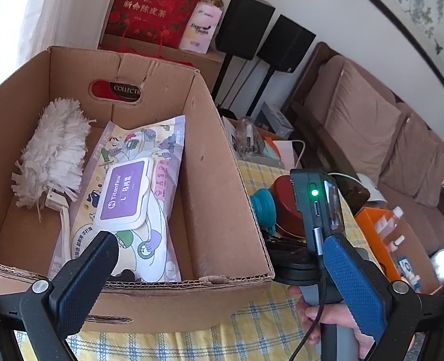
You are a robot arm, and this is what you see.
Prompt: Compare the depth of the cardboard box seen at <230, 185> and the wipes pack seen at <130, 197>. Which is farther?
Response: The wipes pack

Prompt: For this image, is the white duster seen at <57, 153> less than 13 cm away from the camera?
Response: No

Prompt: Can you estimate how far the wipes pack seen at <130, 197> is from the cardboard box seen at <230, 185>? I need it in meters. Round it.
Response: 0.12 m

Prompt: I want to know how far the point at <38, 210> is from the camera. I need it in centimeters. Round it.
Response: 22 cm

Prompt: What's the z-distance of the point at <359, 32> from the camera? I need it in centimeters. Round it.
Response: 101 cm

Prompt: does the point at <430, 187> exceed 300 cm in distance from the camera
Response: No

